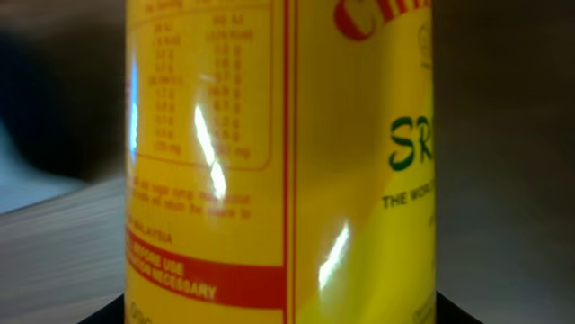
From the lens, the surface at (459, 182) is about 184 mm away.
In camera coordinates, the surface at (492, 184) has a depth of 182 mm.
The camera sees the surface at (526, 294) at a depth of 177 mm.
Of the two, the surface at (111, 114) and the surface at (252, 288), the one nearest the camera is the surface at (252, 288).
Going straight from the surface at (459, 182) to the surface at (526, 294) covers 78 mm.
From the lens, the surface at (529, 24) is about 185 mm away.
